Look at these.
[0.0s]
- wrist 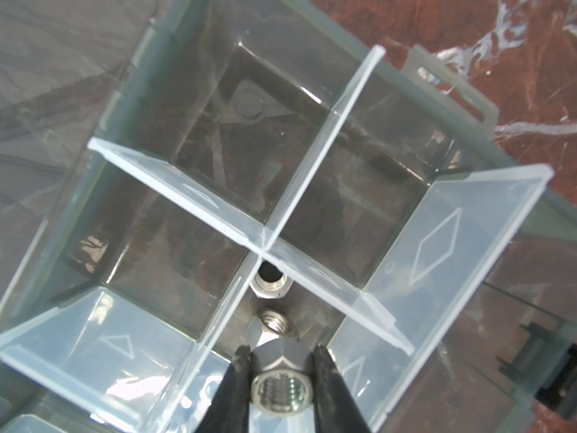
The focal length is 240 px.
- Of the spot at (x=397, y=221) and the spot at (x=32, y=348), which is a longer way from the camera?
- the spot at (x=397, y=221)
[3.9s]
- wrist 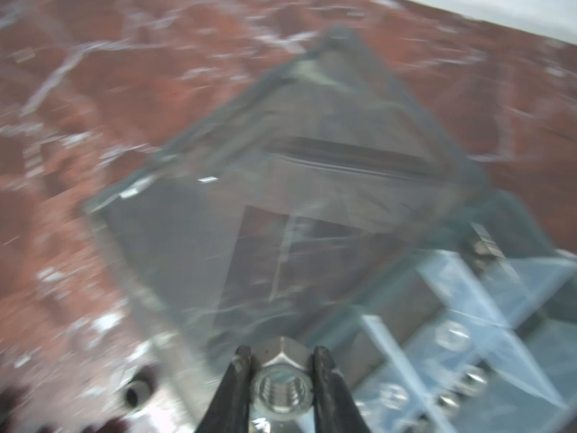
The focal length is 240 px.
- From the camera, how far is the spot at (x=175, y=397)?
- 211 millimeters
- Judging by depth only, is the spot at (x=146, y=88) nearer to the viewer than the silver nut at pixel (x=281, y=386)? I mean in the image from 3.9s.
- nope
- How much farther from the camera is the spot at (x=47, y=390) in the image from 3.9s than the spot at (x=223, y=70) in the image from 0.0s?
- 76 millimeters
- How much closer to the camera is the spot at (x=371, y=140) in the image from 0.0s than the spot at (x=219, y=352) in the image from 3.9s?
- 81 millimeters
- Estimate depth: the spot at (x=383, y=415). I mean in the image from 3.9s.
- 217 millimeters
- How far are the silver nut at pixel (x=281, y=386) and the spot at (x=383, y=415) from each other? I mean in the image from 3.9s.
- 186 millimeters
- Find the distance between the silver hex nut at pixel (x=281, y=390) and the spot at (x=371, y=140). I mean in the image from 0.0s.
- 120 millimeters
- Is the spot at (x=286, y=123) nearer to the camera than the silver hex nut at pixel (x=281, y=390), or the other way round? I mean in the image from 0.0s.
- the silver hex nut at pixel (x=281, y=390)
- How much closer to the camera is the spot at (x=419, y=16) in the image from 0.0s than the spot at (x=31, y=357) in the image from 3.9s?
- 71 millimeters
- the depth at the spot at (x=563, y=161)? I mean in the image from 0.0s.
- 148 millimeters
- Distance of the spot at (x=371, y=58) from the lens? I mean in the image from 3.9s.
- 256 millimeters
